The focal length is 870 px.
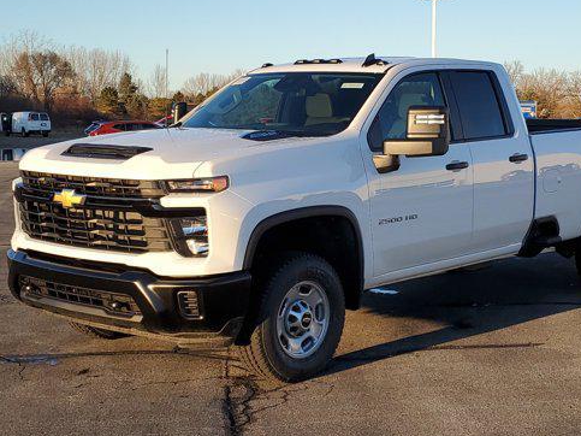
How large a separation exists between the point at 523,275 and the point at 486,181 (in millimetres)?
2783

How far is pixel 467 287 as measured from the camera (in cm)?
834

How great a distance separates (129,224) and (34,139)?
190 feet

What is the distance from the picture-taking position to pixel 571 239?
7.66 metres

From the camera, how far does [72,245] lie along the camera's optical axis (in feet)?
17.6

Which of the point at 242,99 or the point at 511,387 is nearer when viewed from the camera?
the point at 511,387

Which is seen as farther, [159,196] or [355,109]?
[355,109]

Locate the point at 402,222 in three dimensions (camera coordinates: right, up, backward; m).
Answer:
(0.76, -0.03, -5.91)

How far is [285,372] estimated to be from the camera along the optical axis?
5.35m

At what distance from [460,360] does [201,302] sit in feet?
6.63

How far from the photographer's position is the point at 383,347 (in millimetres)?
6289

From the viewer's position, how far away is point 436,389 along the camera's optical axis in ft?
17.4

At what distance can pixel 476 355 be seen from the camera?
6026mm

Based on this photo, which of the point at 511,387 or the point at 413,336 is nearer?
the point at 511,387

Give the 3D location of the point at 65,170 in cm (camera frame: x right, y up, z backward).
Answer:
(-134, 28, -525)

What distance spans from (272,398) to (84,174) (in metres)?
1.72

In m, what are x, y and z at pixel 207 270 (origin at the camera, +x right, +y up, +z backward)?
(-0.46, -0.29, -4.87)

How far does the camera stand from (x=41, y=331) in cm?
673

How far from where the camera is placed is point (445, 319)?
7072mm

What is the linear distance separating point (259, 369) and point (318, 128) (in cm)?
168

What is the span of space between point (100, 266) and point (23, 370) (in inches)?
44.2
